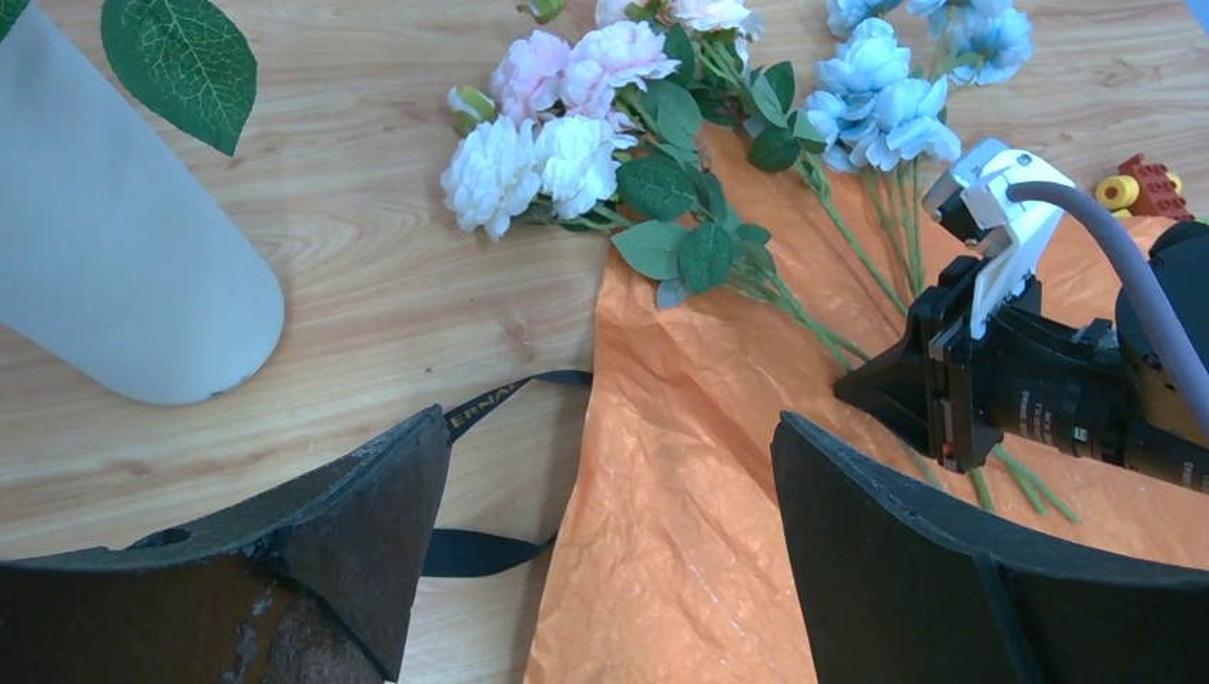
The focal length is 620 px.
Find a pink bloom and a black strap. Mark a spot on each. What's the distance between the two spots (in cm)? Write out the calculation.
Pink bloom: pixel (526, 79), depth: about 37.9 cm
Black strap: pixel (468, 555), depth: about 32.8 cm
Difference in the image plane: about 27.8 cm
Depth difference = 37.9 - 32.8 = 5.1 cm
Straight-line distance = sqrt(difference in the image plane^2 + depth difference^2) = sqrt(27.8^2 + 5.1^2) = 28.3 cm
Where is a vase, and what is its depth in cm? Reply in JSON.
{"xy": [140, 288], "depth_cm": 23.8}
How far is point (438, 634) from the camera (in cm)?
31.6
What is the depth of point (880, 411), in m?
0.38
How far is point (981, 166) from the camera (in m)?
0.26
